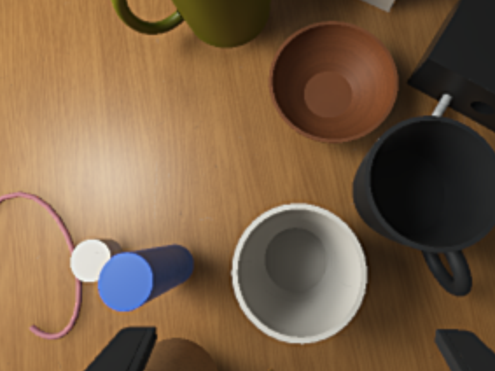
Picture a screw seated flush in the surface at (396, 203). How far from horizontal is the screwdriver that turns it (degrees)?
90
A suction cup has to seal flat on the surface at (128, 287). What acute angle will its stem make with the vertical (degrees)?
0
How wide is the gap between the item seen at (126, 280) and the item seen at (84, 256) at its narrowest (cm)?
2.5
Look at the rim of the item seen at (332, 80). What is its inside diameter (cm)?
8.9
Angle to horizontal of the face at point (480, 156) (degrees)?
87
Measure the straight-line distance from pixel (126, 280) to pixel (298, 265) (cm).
12.7
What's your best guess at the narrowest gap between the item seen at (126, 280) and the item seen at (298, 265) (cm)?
4.1
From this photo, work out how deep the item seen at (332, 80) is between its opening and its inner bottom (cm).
3.1
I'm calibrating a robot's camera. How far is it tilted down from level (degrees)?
82
